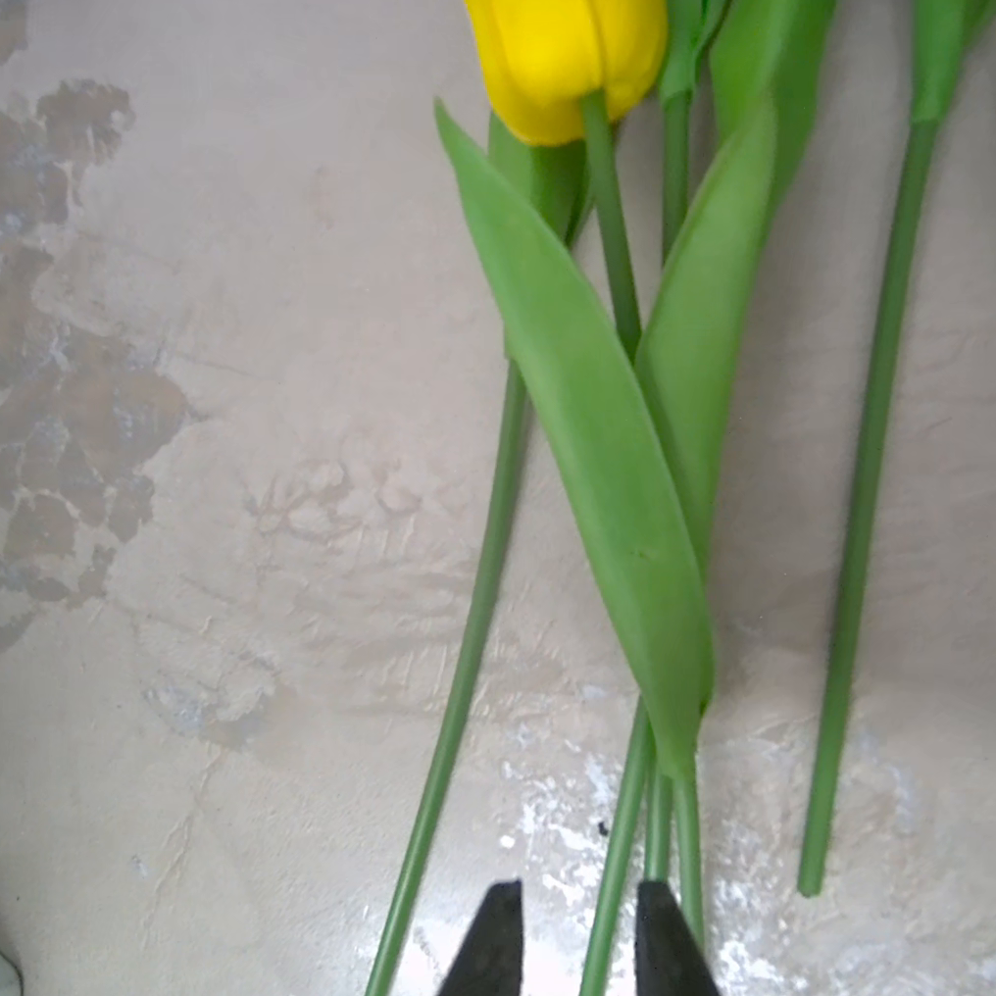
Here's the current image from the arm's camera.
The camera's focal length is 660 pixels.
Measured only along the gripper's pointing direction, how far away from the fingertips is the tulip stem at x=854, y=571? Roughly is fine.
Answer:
Approximately 6 centimetres.
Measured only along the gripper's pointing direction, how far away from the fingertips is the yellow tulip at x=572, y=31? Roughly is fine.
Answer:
Approximately 7 centimetres.
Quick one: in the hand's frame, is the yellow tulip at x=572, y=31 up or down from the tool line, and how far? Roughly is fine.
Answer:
Go 11 centimetres up.
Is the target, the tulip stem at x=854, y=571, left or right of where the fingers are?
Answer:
I'd say right.
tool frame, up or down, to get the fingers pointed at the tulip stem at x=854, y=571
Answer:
Move the gripper up.
